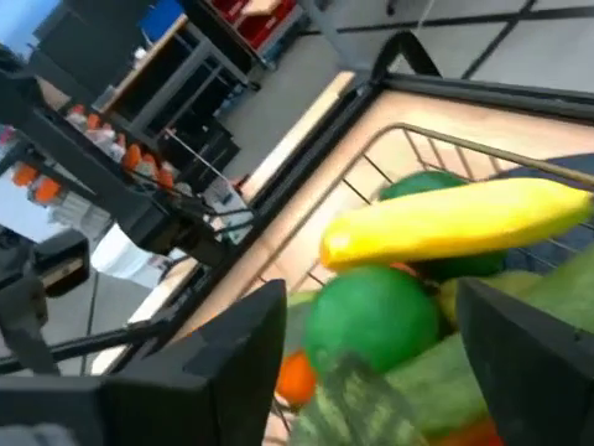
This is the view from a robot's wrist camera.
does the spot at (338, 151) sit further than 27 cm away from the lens Yep.
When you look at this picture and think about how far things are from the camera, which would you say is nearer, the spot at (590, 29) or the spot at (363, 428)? The spot at (363, 428).
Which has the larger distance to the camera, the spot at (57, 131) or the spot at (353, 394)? The spot at (57, 131).
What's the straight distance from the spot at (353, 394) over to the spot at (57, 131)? ~51.9 cm.
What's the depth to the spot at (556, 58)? ~153.1 cm.
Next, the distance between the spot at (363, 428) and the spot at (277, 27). ~449.6 cm.
